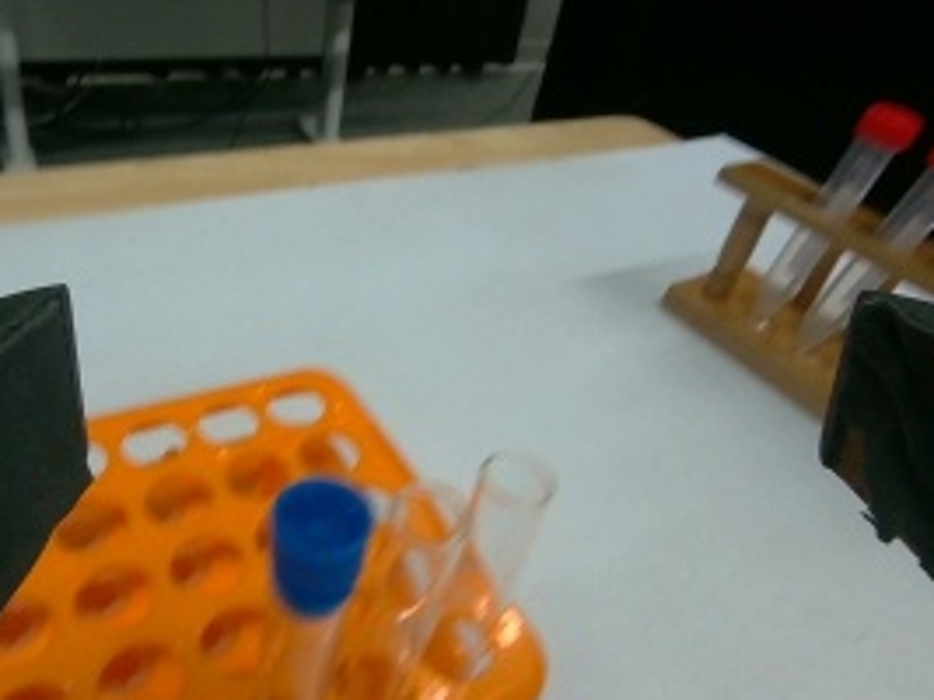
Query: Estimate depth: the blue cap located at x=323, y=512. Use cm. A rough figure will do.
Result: About 12 centimeters.
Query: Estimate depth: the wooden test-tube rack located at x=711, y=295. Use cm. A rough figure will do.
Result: About 40 centimeters.
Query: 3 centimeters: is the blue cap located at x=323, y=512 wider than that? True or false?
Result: False.
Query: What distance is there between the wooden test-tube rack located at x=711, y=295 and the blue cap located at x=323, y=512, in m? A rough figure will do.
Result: About 0.33 meters.
